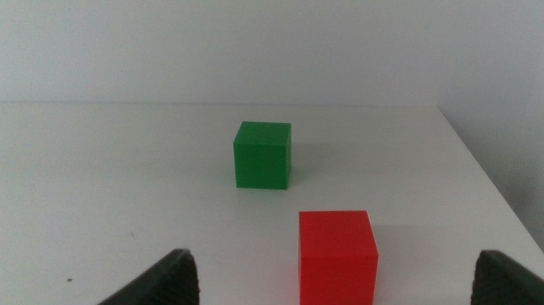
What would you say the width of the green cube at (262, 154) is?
Something like 2.2 inches.
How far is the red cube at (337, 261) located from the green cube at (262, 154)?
Somewhere around 6.7 inches.
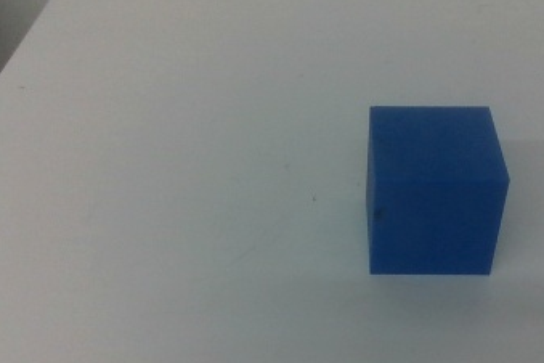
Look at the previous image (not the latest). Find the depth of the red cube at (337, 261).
Approximately 11.3 inches.
